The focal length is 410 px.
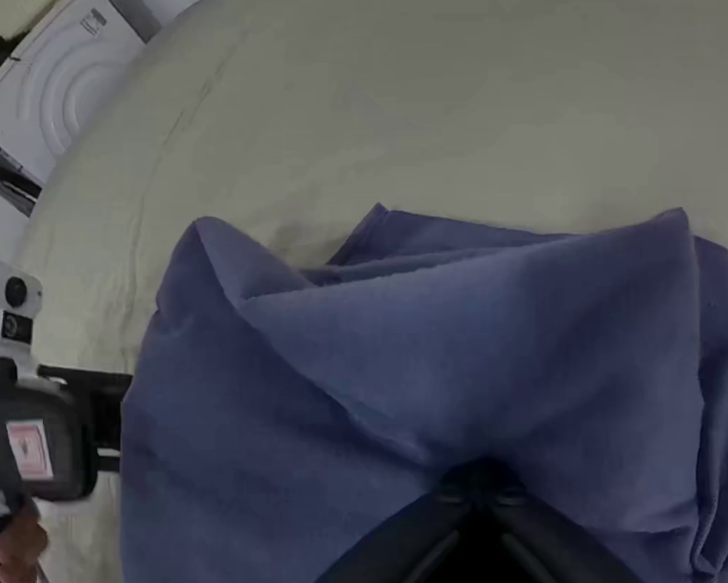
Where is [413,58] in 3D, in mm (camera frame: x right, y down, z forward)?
(23, -146, 228)

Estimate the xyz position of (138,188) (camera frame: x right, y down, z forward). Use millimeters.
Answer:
(-229, -96, 366)

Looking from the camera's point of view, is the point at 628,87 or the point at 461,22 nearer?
the point at 628,87

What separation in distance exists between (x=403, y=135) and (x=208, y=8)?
1.008 meters

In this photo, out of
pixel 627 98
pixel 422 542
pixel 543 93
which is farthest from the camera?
pixel 543 93

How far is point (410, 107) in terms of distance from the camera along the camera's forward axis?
20.3 cm

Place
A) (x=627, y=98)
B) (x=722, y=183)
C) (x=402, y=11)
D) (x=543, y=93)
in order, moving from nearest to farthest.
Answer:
1. (x=722, y=183)
2. (x=627, y=98)
3. (x=543, y=93)
4. (x=402, y=11)

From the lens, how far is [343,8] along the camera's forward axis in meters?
0.338

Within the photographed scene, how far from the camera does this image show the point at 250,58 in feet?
1.246

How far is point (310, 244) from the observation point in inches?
7.55

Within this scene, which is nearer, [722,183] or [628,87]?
[722,183]

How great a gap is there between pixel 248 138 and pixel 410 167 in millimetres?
154

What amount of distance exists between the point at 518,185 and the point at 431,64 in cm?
11.7

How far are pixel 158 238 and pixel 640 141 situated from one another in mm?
310

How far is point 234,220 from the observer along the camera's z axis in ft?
0.772

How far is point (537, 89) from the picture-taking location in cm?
16.7

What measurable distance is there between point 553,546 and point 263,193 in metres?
0.223

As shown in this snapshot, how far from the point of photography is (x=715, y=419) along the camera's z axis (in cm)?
8.2

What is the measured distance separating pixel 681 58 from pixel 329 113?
0.203 metres

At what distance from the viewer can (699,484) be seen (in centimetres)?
8.0

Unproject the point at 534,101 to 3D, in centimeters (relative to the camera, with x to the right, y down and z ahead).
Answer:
(7.5, -9.1, 16.5)

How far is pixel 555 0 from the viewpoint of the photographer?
0.652 feet

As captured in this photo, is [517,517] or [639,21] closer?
[517,517]
